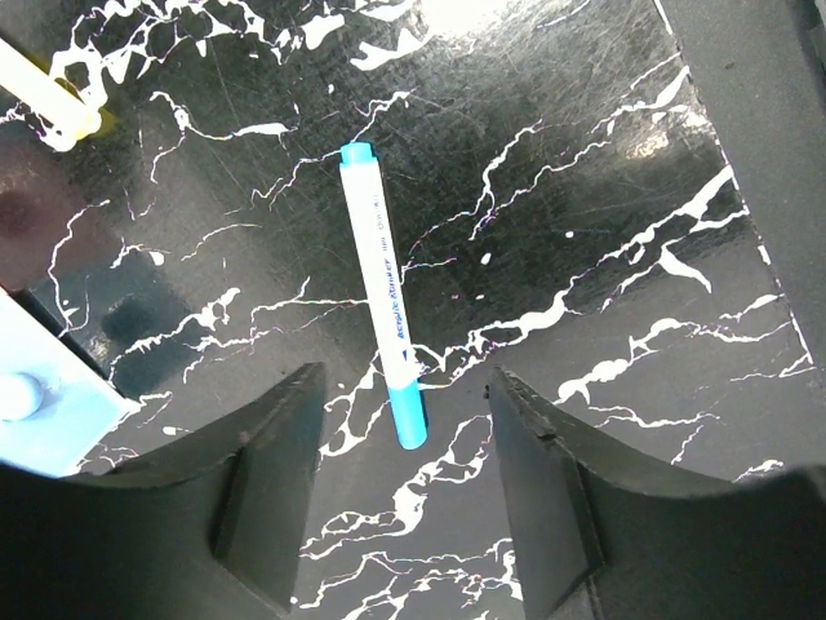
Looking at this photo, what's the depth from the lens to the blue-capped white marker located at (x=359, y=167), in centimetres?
Its depth is about 16.9 cm.
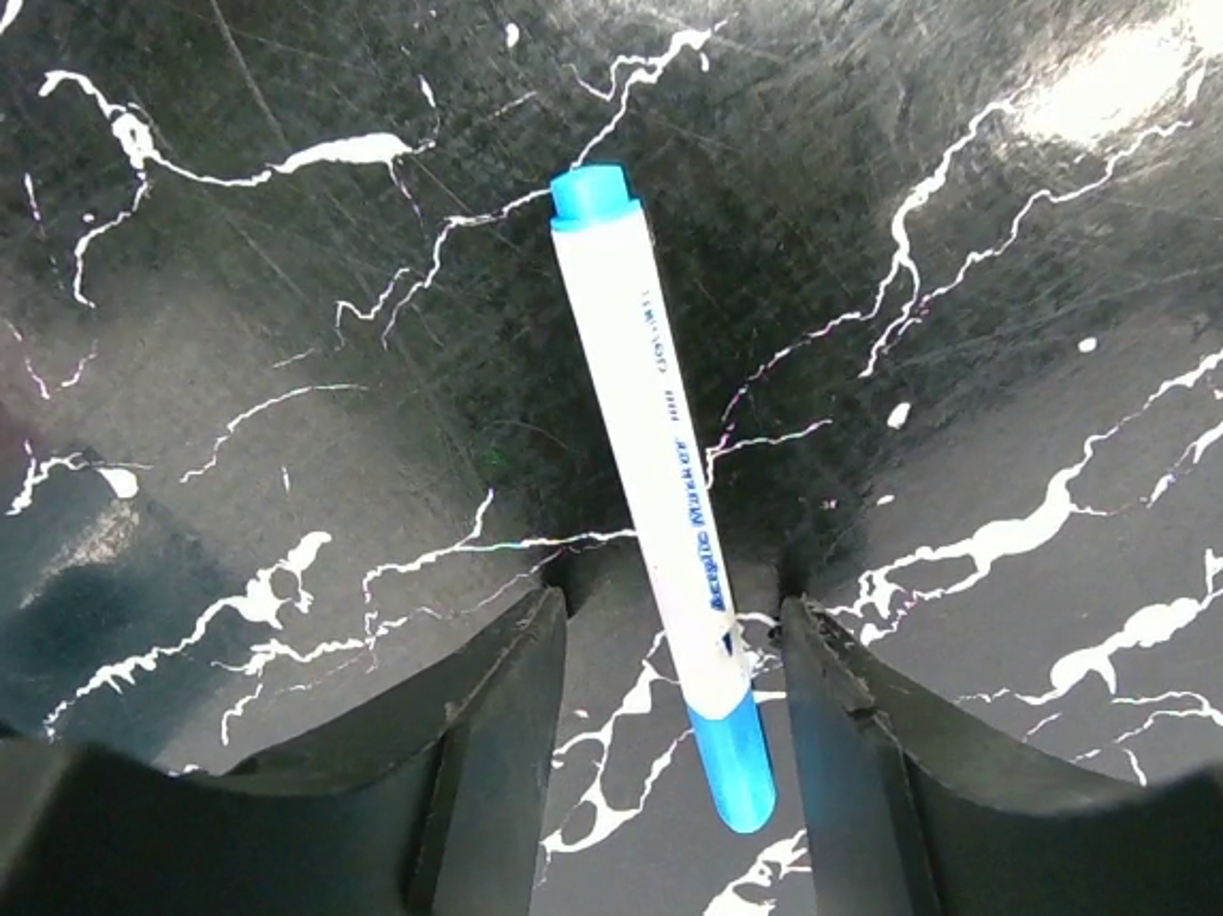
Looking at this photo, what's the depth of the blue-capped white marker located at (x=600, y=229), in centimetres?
Its depth is about 11.3 cm.
